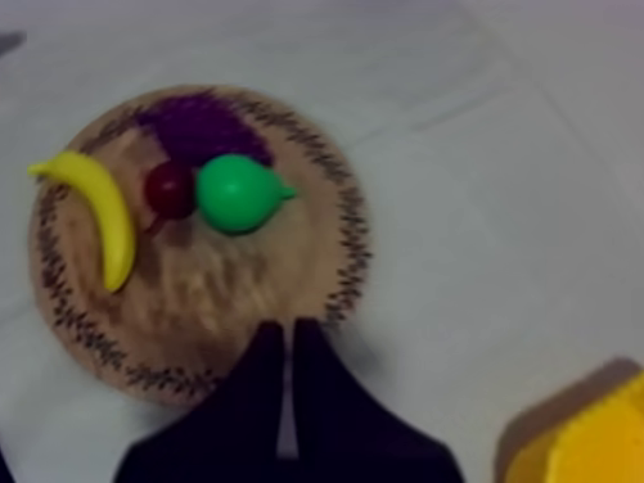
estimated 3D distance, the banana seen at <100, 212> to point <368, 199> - 23.7 centimeters
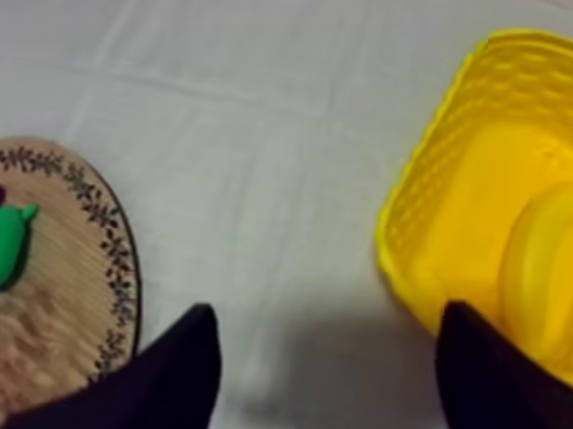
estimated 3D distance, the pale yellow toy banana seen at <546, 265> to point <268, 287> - 19.6 centimeters
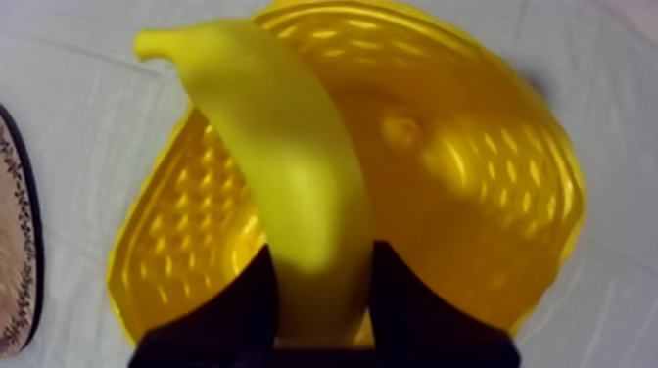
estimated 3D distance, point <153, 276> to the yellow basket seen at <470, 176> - 18.9 centimeters
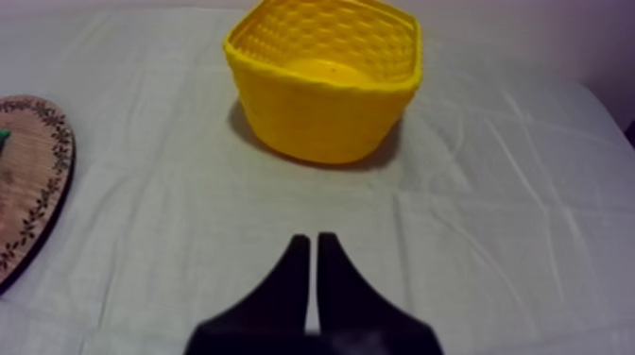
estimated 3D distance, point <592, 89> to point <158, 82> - 82.8 centimeters
